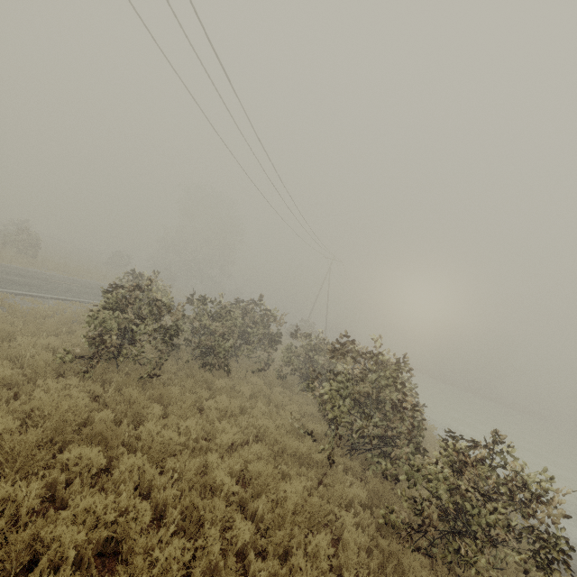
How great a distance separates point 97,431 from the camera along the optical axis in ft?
17.7

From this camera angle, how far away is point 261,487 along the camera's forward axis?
19.2ft

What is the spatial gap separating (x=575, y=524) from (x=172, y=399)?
15581 millimetres

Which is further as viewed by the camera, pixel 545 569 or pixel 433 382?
pixel 433 382

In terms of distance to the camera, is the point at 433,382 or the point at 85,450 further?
the point at 433,382

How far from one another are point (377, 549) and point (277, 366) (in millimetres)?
11782

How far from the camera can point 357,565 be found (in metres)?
4.86

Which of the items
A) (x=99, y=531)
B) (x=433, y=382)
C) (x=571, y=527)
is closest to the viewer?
(x=99, y=531)

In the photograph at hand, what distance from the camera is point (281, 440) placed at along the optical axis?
774 cm

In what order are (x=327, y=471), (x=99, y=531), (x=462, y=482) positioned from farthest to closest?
(x=327, y=471)
(x=462, y=482)
(x=99, y=531)

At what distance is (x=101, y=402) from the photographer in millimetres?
7223

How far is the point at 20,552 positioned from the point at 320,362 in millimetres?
10290

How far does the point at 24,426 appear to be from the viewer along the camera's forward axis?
5395mm

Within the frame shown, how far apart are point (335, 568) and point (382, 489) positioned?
102 inches

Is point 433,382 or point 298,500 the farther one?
point 433,382

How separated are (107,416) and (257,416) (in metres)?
4.42

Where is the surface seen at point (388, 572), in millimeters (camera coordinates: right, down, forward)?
(1666, 4756, 4824)

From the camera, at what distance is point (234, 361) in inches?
585

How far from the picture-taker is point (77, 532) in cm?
362
